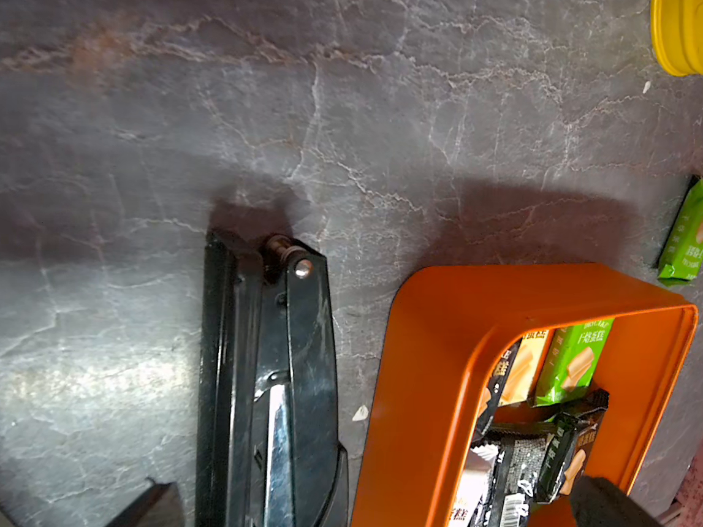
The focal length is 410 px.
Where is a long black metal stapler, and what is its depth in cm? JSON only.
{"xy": [271, 472], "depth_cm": 15.6}
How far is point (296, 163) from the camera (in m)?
0.15
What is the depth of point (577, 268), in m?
0.25
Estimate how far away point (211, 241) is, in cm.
14.1
